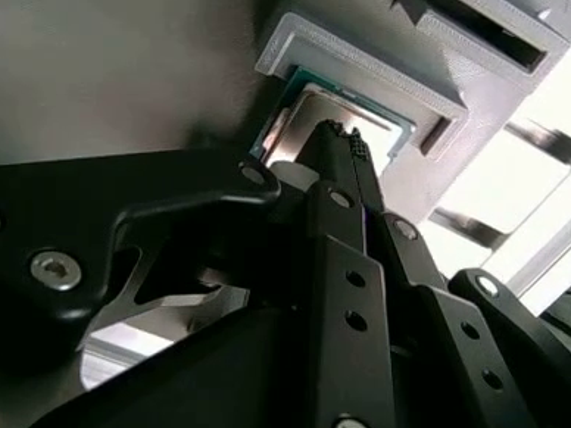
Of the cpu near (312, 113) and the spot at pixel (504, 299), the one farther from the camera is the cpu near (312, 113).
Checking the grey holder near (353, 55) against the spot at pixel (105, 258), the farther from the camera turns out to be the grey holder near (353, 55).
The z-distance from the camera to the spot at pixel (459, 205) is 19.7 cm.
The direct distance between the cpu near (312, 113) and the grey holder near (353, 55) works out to 1.9 cm.
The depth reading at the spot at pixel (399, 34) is 15.6 cm.
